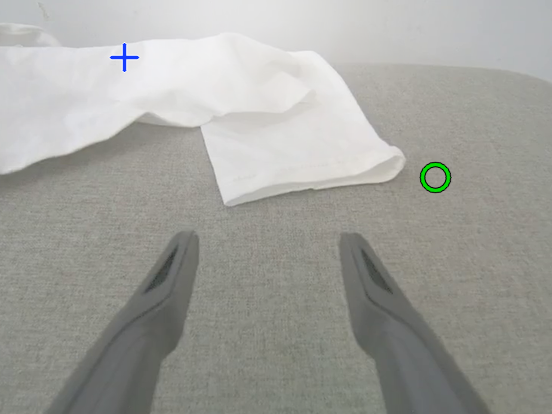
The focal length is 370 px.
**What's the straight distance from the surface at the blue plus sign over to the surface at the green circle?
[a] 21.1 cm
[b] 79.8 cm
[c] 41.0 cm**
a

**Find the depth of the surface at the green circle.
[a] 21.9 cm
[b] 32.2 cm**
a

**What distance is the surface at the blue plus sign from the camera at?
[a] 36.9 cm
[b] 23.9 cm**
b

